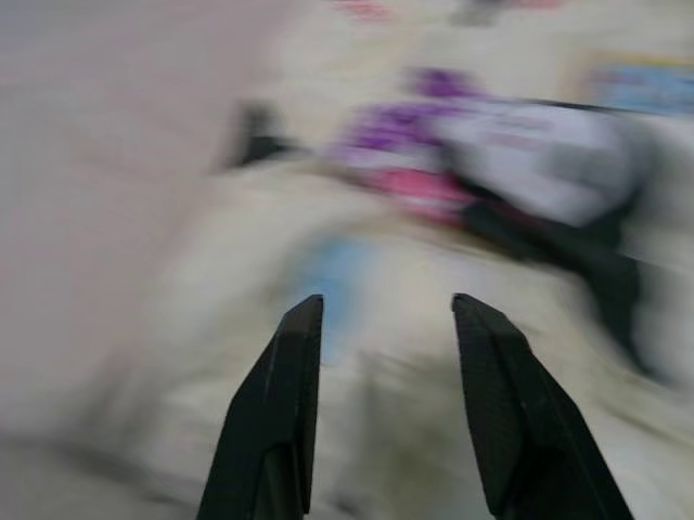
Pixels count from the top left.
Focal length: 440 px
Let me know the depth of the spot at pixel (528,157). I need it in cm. 25.3 centimetres
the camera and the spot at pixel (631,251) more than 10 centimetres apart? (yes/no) yes
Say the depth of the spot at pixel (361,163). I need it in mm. 297 millimetres
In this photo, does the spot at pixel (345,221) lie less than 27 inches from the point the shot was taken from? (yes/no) yes
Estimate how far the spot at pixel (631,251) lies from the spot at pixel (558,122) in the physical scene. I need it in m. 0.082 metres
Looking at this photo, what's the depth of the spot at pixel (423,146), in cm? 28.5 centimetres
